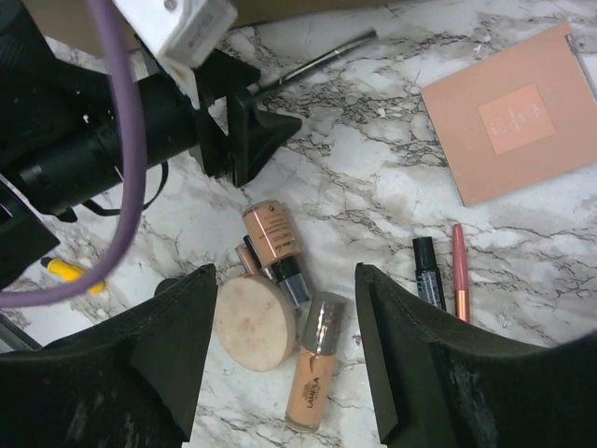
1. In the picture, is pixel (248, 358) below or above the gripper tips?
Pixel (248, 358) appears below the gripper tips in the picture.
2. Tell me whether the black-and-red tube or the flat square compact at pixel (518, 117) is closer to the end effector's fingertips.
Go with the black-and-red tube.
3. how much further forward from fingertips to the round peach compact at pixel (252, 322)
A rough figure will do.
3 inches along the approach axis.
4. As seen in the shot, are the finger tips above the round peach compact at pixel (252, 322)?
Yes.
